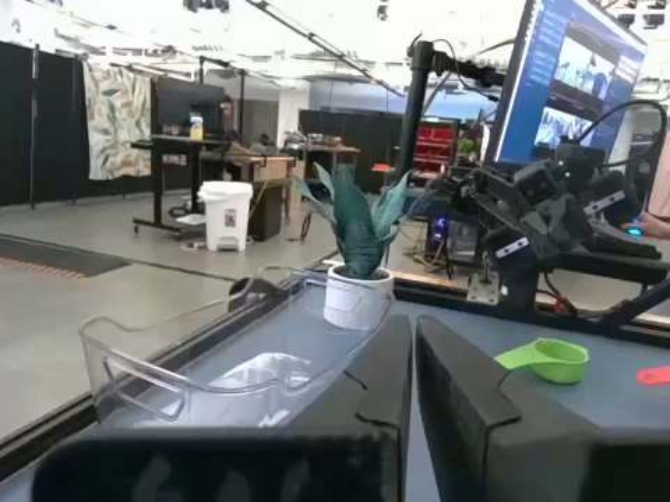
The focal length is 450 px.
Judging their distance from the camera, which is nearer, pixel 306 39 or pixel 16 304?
pixel 16 304

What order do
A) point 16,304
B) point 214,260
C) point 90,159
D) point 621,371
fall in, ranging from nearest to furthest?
point 621,371 → point 16,304 → point 214,260 → point 90,159

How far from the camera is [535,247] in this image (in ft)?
1.787

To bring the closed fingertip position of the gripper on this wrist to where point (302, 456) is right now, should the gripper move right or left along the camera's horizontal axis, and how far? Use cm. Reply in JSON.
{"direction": "left", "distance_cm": 2.2}

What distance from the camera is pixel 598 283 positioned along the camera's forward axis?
3.454 ft

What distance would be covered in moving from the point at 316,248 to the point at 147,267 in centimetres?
156.3

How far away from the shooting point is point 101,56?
537.6 centimetres

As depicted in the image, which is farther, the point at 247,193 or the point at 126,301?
the point at 247,193

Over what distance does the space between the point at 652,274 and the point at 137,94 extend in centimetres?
548.0

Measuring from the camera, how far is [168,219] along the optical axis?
462.4 centimetres

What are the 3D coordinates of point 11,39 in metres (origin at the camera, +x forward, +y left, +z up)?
(4.575, 3.074, 2.021)

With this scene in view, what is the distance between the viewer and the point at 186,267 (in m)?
3.641

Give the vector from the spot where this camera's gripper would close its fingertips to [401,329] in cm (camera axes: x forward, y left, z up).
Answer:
(-1.3, 0.5, 0.3)

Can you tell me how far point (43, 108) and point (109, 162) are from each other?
76.4cm

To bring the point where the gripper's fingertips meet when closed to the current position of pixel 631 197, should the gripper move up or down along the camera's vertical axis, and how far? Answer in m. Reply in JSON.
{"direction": "up", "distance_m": 0.083}

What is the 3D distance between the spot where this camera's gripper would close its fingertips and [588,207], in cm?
51.7

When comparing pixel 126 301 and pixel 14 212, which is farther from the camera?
pixel 14 212

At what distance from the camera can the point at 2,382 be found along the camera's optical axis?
2.000m

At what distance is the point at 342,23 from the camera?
5181 millimetres

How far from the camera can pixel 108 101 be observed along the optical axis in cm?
504.2

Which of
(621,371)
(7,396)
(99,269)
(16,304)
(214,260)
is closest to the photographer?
(621,371)

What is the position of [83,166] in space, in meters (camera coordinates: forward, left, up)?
(5.084, 2.698, 0.908)

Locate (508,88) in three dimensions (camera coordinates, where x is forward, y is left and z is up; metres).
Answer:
(0.947, -0.376, 0.351)

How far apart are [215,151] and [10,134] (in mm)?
1973

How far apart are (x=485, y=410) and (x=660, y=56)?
5615 millimetres

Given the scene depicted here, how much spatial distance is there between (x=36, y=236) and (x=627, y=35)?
450.5 cm

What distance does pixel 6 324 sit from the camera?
8.273 ft
